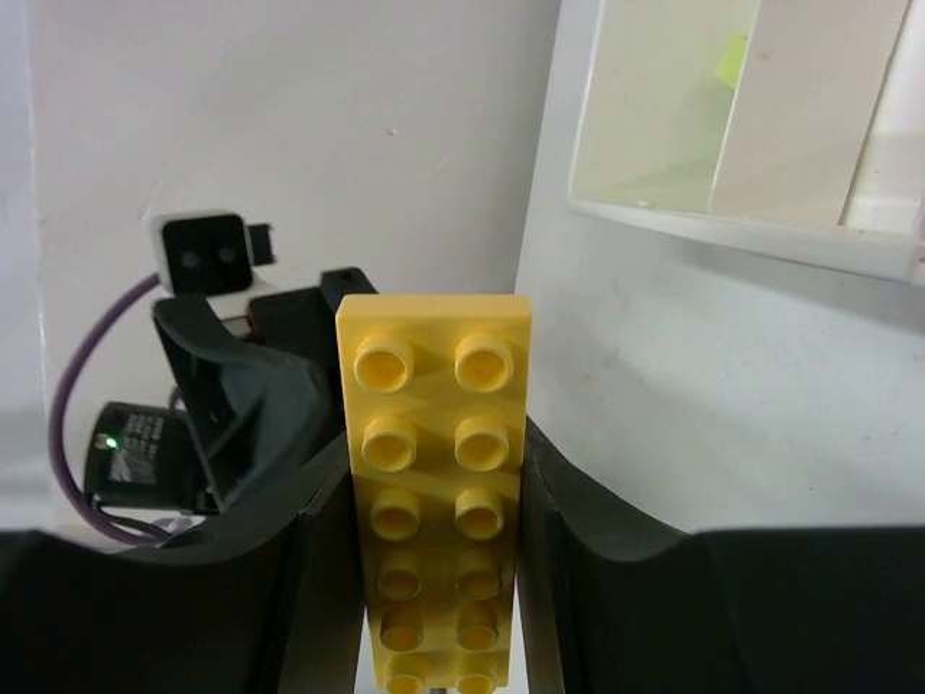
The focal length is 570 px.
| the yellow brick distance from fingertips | 5.5 cm |
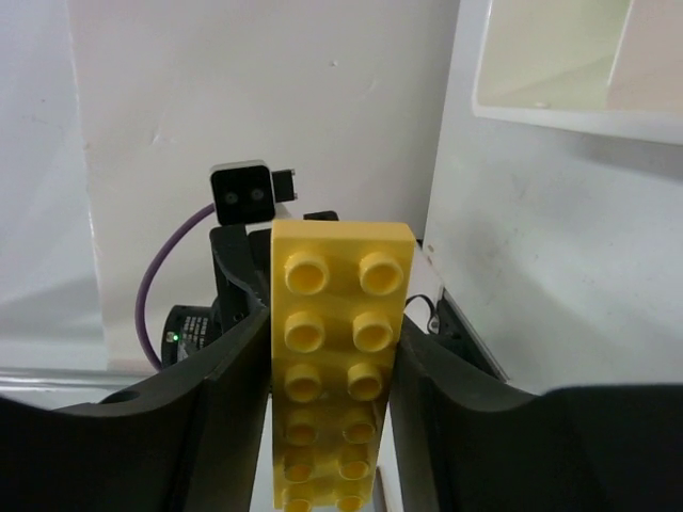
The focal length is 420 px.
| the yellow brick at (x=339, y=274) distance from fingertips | 5.1 cm |
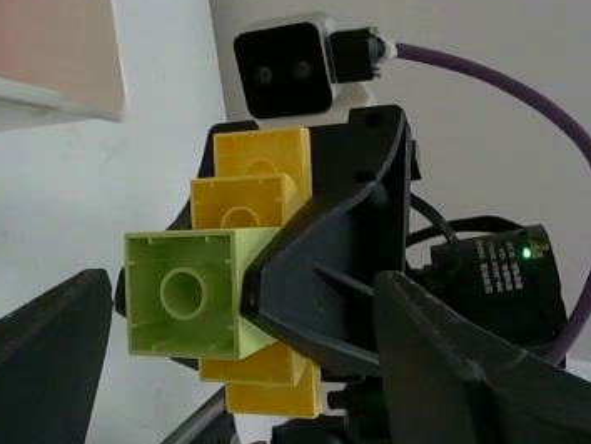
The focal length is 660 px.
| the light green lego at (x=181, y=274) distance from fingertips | 2.9 cm |
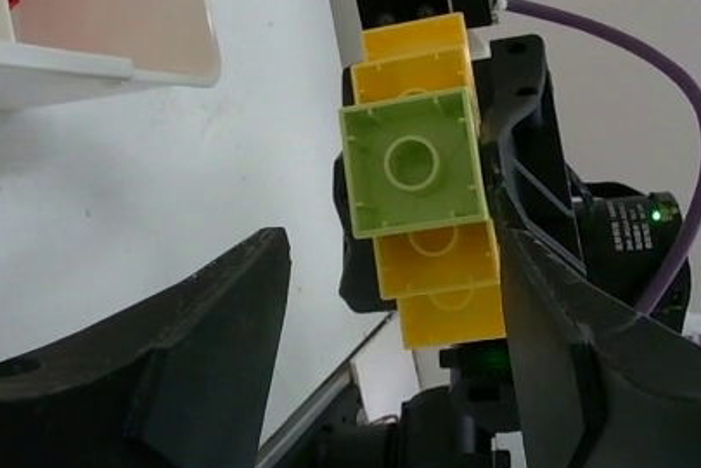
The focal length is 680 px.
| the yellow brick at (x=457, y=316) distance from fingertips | 5.4 cm |
